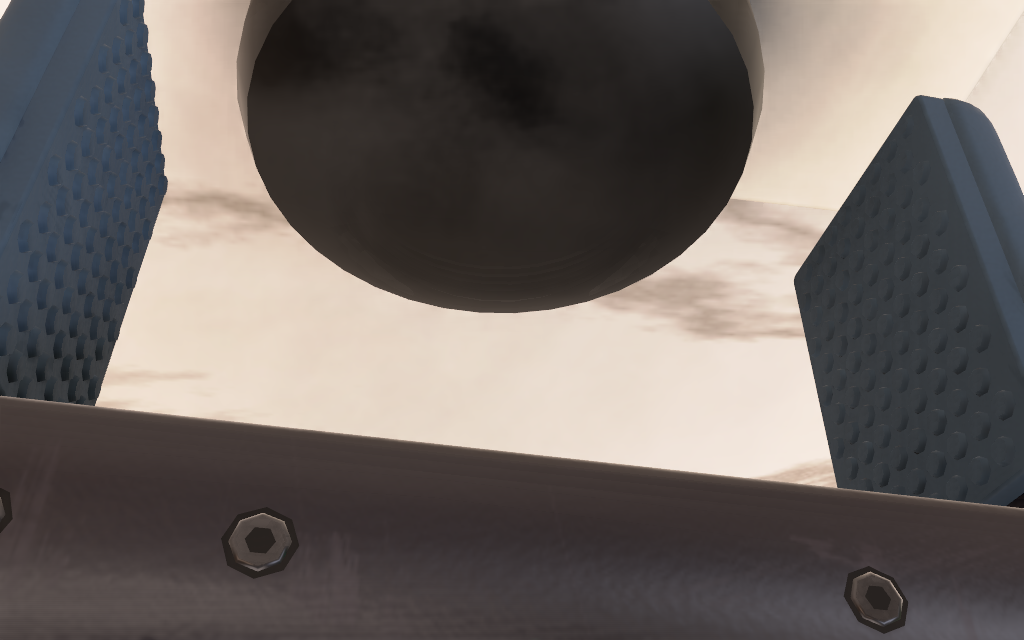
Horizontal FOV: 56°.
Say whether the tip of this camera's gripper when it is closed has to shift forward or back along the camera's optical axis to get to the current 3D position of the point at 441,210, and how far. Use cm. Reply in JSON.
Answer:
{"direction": "forward", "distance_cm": 2.3}

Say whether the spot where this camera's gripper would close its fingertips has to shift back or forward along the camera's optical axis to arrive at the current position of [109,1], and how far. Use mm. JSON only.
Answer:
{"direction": "back", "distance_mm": 27}

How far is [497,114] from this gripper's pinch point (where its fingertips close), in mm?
11

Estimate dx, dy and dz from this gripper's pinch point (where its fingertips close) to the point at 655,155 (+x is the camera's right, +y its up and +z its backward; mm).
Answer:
(21, 1, -15)

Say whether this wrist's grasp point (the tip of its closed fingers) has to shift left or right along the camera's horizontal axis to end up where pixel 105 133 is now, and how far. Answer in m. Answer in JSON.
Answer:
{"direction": "left", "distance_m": 0.045}

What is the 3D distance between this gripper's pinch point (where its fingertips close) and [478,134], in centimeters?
1.3

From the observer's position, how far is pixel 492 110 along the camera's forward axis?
0.137 metres

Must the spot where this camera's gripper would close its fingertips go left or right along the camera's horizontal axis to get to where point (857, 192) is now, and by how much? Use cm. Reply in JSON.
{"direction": "right", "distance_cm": 4.7}

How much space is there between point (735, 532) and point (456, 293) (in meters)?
0.107

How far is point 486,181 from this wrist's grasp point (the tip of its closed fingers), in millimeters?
19

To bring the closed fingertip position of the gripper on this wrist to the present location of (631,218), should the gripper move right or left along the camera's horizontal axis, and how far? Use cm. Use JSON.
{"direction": "right", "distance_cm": 1.8}

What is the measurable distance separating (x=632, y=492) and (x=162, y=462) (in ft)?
0.108

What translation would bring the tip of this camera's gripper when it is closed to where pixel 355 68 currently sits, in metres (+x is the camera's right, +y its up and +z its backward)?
(-0.023, 0.011, -0.005)

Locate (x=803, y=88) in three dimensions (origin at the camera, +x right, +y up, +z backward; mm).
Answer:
(54, 43, -176)

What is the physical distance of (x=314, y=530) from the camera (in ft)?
0.208

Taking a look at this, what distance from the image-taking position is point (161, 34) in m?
0.172

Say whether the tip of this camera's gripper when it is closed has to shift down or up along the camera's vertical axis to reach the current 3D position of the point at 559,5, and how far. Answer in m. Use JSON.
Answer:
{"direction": "up", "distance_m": 0.018}

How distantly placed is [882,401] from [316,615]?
0.272 feet

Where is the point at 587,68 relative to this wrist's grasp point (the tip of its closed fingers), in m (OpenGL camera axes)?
(0.010, 0.011, -0.003)

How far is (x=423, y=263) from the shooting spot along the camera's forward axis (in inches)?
6.37
